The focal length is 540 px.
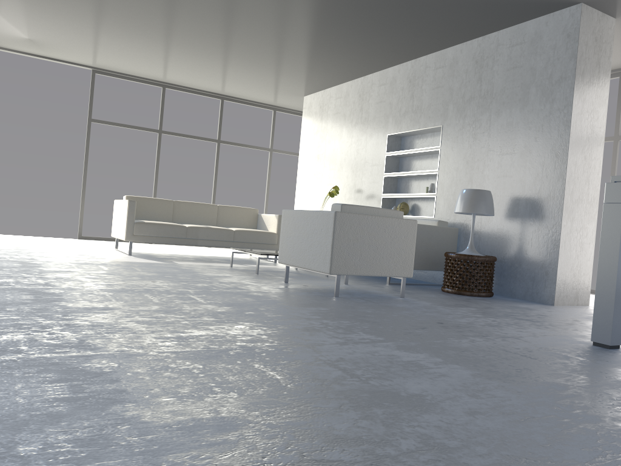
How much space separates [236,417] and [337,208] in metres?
2.64

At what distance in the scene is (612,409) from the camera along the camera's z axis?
1.62 meters

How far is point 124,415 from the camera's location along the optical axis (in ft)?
4.03

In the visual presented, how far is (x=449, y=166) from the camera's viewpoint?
5588 mm

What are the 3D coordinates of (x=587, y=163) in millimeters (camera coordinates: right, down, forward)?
(2356, -590, 4566)

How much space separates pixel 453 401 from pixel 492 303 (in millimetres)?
2863

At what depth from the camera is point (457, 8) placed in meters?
4.74

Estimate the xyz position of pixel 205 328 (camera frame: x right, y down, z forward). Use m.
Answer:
(-0.44, 0.40, 2.28)

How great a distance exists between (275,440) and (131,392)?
1.47 feet

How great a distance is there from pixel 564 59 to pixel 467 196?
138 cm

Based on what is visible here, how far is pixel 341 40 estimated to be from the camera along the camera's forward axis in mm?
5797

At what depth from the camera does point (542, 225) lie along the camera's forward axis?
4.59m

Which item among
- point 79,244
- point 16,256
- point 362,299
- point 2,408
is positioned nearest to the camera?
point 2,408

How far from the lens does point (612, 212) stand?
2.66 meters

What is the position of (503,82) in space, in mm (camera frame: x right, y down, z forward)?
(1815, -1410, 5053)

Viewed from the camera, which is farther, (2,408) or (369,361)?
(369,361)

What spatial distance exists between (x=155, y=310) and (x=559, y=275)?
3.37 m

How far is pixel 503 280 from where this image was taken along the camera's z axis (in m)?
4.89

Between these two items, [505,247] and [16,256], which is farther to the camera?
[505,247]

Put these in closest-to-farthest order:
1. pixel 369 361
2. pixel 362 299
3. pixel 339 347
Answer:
pixel 369 361 → pixel 339 347 → pixel 362 299

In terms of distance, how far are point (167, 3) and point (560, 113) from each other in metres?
3.74

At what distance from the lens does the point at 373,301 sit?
12.1 feet
